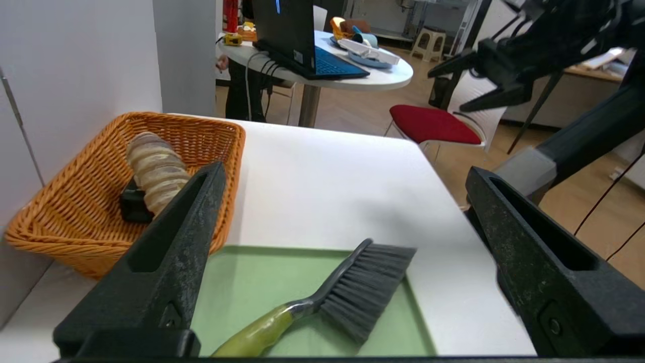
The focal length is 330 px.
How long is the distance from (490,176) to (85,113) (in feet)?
1.557

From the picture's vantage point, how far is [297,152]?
2.206 ft

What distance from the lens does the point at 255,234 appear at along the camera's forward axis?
469 millimetres

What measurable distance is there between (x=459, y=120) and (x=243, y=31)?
120.0 centimetres

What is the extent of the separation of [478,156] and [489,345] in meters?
2.227

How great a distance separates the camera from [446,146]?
239.9cm

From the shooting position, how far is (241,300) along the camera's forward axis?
0.375 metres

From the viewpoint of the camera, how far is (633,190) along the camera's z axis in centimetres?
233.2

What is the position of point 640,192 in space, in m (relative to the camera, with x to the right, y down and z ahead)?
(2.305, 0.065, 2.332)

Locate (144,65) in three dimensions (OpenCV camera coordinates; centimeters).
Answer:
(-32.2, -21.5, 58.5)

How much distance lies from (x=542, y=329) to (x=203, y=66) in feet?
3.591

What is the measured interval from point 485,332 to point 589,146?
34.9cm

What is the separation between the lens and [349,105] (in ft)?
9.261

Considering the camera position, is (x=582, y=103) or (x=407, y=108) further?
(x=582, y=103)

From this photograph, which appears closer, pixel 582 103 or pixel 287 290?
pixel 287 290

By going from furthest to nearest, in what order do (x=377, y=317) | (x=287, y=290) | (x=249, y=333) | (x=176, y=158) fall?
1. (x=176, y=158)
2. (x=287, y=290)
3. (x=377, y=317)
4. (x=249, y=333)

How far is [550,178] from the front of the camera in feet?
1.760

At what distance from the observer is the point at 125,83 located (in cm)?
51.3

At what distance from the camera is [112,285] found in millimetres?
70

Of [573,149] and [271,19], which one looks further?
[271,19]

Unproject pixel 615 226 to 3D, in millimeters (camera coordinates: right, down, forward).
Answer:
(1747, 254, 1916)

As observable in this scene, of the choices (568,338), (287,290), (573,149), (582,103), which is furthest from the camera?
(582,103)

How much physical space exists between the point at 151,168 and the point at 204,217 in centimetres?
34.2
